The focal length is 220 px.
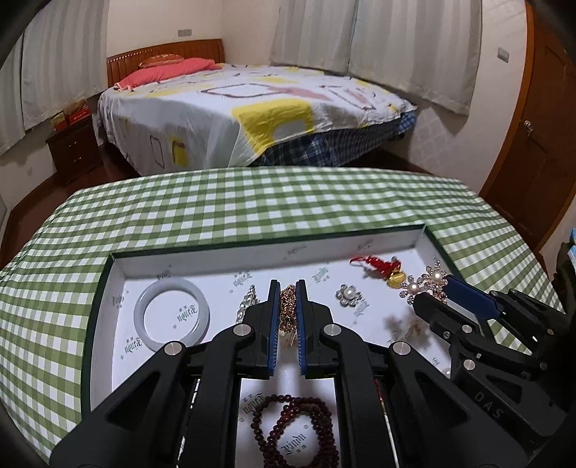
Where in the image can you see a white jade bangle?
(171, 315)

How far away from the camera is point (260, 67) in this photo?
1.556 metres

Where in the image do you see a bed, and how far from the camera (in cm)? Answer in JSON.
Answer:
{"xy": [252, 108], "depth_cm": 37.6}

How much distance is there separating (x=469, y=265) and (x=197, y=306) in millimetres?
329

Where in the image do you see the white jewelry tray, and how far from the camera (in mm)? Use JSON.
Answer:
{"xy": [259, 248], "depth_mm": 189}

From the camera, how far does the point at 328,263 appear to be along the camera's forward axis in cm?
21.4

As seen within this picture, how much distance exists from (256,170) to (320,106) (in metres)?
0.283

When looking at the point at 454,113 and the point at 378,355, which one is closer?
the point at 378,355

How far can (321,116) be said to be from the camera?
19.65 inches

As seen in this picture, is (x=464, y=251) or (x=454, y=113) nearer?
(x=464, y=251)

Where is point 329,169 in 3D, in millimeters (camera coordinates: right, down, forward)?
(77, -117, 395)

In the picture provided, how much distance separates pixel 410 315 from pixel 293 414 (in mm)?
137

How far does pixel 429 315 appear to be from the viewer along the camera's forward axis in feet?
0.386

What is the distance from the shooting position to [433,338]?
156 millimetres

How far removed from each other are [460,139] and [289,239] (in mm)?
1629

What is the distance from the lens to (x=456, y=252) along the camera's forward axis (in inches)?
9.51

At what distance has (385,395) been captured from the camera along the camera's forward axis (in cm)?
5.8

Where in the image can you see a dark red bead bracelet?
[298,428]

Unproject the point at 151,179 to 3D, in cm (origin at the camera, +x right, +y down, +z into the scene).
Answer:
(-24.4, -9.4, 33.5)

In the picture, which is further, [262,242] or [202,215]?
[202,215]

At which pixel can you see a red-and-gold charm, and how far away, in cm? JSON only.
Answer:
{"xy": [383, 268], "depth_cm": 19.9}

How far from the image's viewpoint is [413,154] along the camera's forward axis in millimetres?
1411

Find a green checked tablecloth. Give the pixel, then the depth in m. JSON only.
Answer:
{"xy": [252, 202], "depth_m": 0.304}
